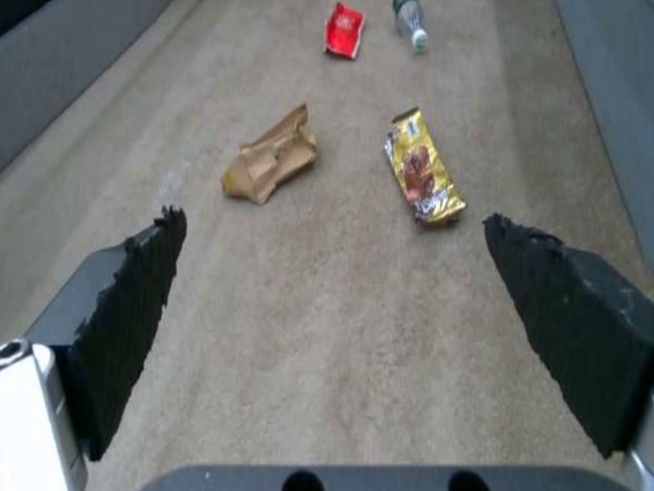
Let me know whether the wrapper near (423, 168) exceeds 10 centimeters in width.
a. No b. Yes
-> a
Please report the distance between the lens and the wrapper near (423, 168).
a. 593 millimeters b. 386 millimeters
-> a
